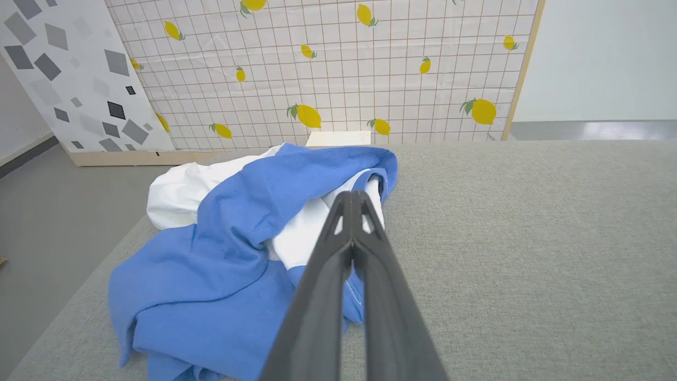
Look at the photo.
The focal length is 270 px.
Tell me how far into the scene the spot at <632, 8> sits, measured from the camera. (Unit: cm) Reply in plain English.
The depth is 74.5 cm.
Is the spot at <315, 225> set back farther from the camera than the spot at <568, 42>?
no
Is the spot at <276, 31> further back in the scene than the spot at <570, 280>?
yes
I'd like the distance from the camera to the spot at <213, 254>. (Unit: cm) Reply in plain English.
It's about 24.1 cm away.
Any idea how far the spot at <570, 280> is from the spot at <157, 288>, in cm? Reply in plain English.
~34.2 cm
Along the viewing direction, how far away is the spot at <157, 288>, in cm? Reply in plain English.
The camera is 21.3 cm from the spot at <157, 288>.
